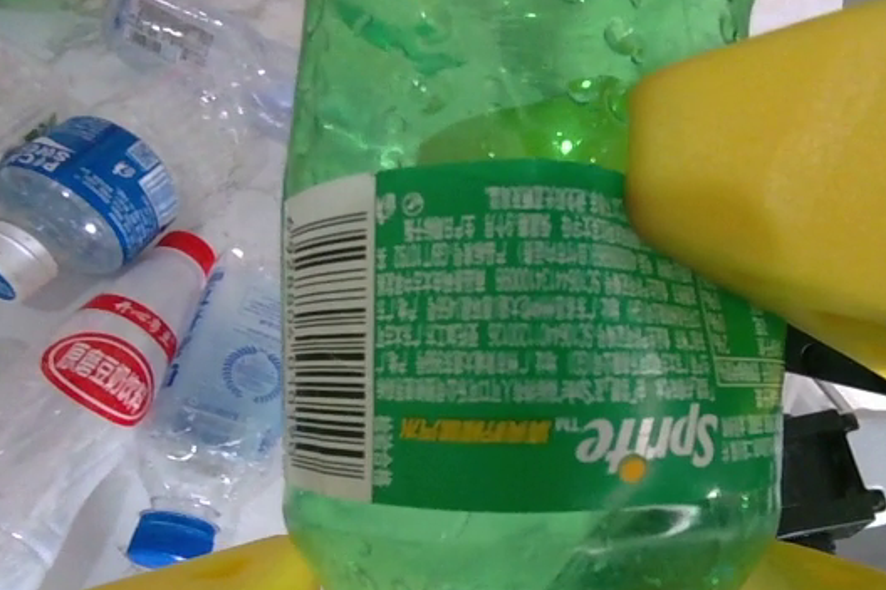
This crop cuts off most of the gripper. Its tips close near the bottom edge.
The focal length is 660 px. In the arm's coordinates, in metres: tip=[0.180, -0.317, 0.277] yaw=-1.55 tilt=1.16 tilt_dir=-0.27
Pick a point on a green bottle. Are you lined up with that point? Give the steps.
Green bottle: at (522, 388)
Where the gripper would land if lowered vertically: (526, 572)
Offset right in the image ≈ -0.024 m
Offset up in the image ≈ 0.005 m
Image right, in the arm's axes = (cos(yaw), sin(yaw)) = (cos(-1.55), sin(-1.55)) = (0.021, -1.000)
Image up, in the arm's axes = (-sin(yaw), cos(yaw)) = (1.000, 0.021)
Move = offset right × image right + offset up × image up = -0.024 × (0.021, -1.000) + 0.005 × (1.000, 0.021) = (0.004, 0.024) m
Target = tip + move = (0.180, -0.317) + (0.004, 0.024) = (0.184, -0.293) m
Distance to move = √(0.004² + 0.024²) = 0.024 m
Lined up (within 0.02 m)? 0.024 ≥ 0.02, so no
